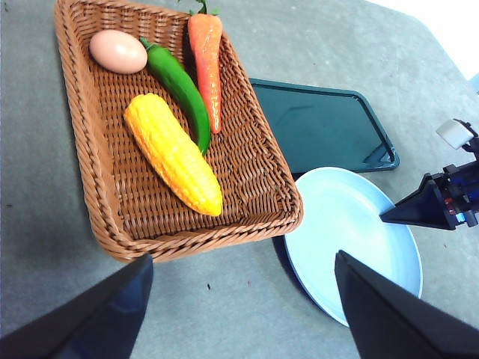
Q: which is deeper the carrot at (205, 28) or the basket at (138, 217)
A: the carrot
